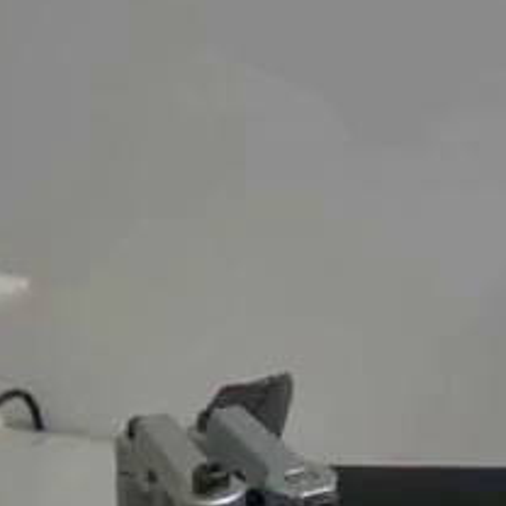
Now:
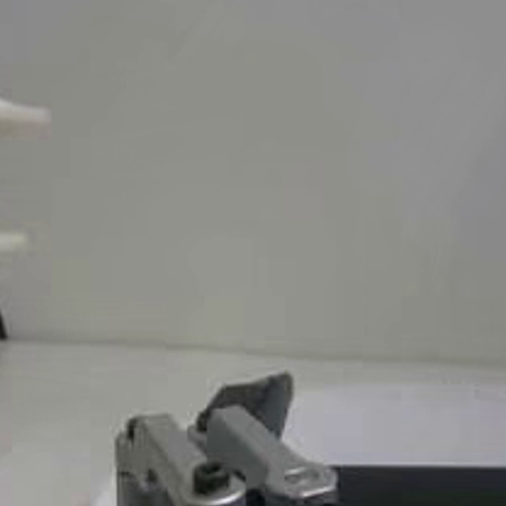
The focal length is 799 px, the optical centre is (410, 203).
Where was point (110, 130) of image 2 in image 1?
[154, 221]
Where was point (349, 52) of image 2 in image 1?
[404, 146]
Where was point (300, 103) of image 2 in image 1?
[351, 200]
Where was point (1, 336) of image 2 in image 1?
[37, 428]
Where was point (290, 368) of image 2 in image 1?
hidden
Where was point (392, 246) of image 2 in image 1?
[446, 359]
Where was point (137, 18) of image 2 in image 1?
[184, 105]
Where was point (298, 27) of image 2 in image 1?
[350, 119]
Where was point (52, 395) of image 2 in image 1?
out of view
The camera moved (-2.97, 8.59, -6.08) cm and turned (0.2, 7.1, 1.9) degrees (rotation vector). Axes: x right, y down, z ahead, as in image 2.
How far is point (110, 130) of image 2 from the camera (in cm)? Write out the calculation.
Same point in image 1: (154, 221)
Lens distortion: small
Without the rotation = (154, 221) rotated by (-0.2, -7.1, -1.9) degrees = (41, 235)
Disparity in y = 235 - 130 = 105 px
Pixels from centre = 235 - 203 = 32 px
Depth = (focal length * move down - pixels from centre * move ahead) / disparity = (799 * 8.59 - 32 * (-6.08)) / 105 = (6863.41 - (-194.56)) / 105 = 7057.97 / 105 = 67.2 cm
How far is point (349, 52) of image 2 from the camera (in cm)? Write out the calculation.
Same point in image 1: (404, 146)
Lens distortion: small
Without the rotation = (404, 146) rotated by (-0.2, -7.1, -1.9) degrees = (303, 150)
Disparity in y = 150 - 52 = 98 px
Pixels from centre = 150 - 203 = -53 px
Depth = (focal length * move down - pixels from centre * move ahead) / disparity = (799 * 8.59 - (-53) * (-6.08)) / 98 = (6863.41 - 322.24) / 98 = 6541.17 / 98 = 66.7 cm
